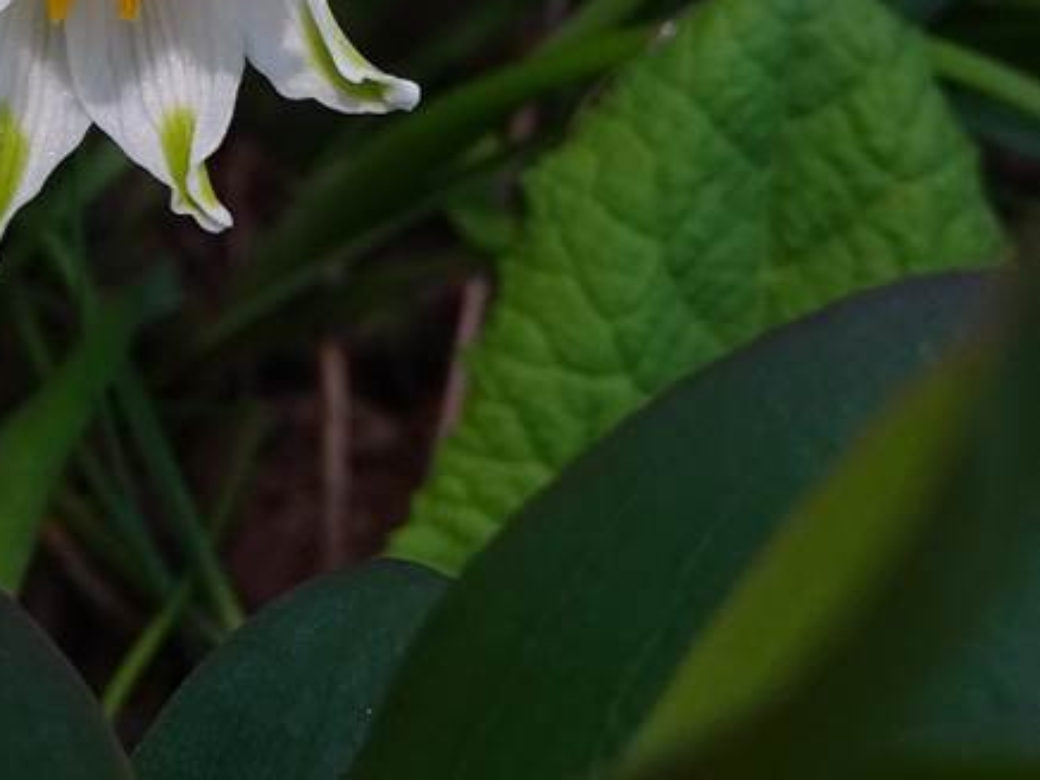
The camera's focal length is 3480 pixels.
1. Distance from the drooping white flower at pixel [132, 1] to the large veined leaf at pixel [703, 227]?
6.2 cm
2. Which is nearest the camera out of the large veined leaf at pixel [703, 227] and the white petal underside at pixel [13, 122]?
the white petal underside
